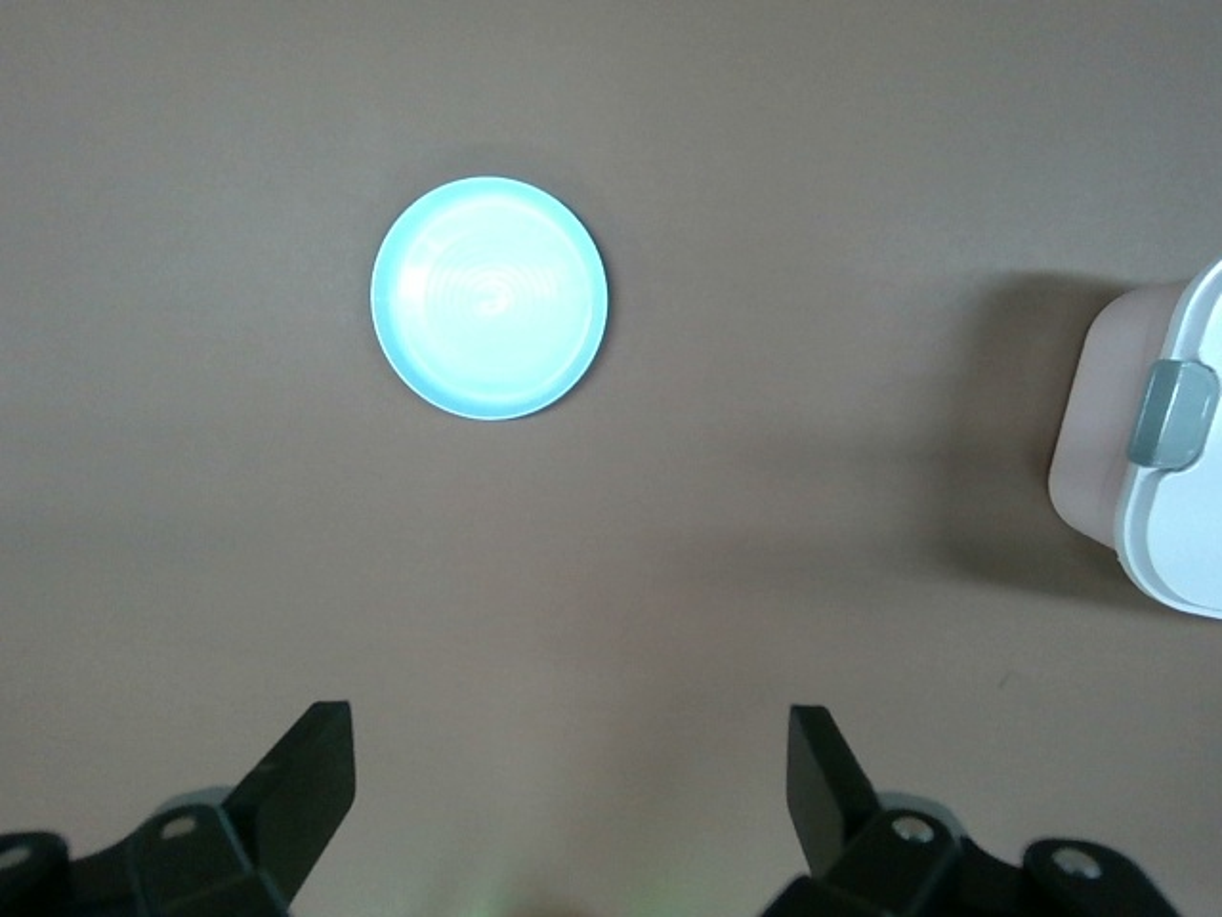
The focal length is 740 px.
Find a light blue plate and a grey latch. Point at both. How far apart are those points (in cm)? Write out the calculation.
Light blue plate: pixel (491, 297), depth: about 58.5 cm
Grey latch: pixel (1173, 415), depth: about 43.7 cm
Gap in the image plane: about 44.3 cm
Depth gap = 58.5 - 43.7 = 14.8 cm
Total distance = sqrt(gap in the image plane^2 + depth gap^2) = sqrt(44.3^2 + 14.8^2) = 46.7 cm
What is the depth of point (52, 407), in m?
0.615
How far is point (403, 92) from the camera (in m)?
0.568
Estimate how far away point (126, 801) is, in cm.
67.4
